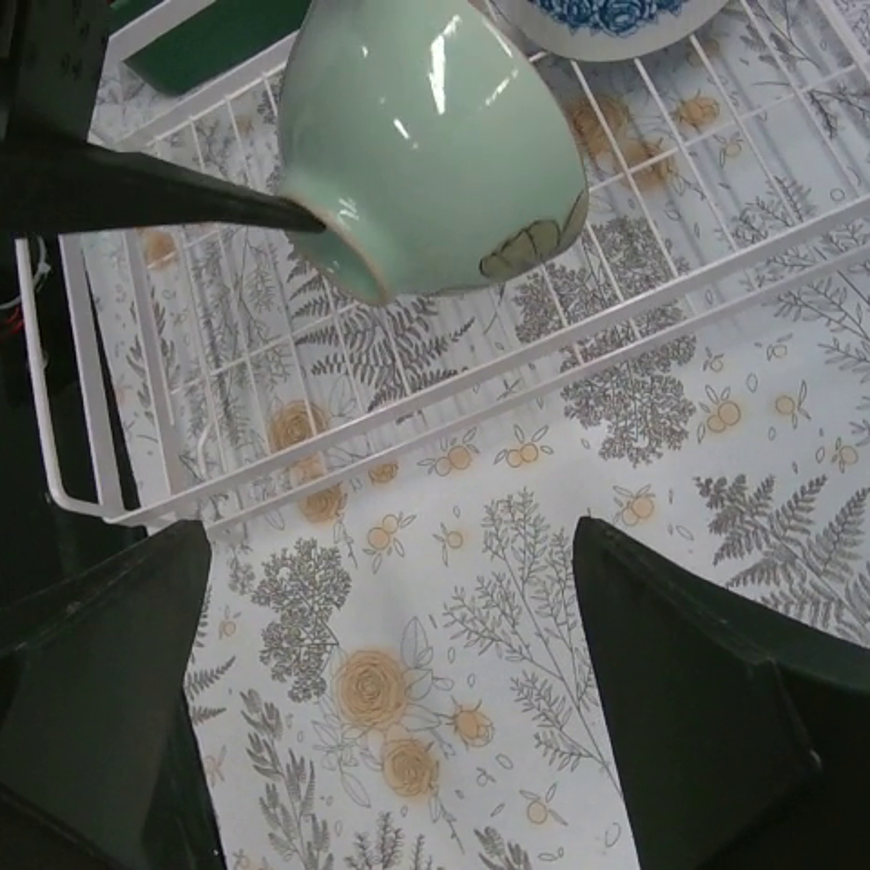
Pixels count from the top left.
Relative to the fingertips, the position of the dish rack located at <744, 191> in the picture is higher.
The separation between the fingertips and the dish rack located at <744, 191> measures 31cm.
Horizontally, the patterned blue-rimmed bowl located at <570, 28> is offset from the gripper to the right.
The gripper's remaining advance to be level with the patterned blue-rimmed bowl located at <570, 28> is 29cm.
